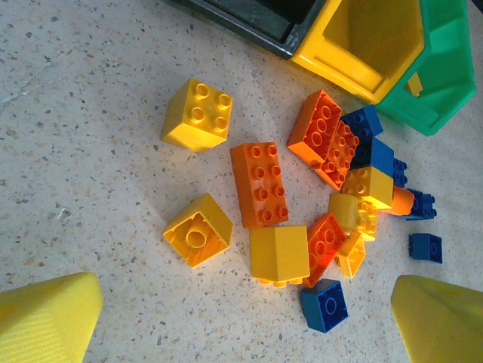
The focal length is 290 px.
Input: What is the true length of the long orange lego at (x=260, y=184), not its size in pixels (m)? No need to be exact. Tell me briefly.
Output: 0.06 m, roughly.
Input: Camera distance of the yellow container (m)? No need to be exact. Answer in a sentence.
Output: I'd estimate 0.33 m.
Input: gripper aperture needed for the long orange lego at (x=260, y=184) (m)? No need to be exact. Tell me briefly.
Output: 0.04 m or so.
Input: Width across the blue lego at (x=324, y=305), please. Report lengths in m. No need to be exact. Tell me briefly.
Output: Maybe 0.04 m.
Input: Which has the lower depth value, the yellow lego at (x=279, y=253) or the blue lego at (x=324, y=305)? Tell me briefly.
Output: The yellow lego, it seems.
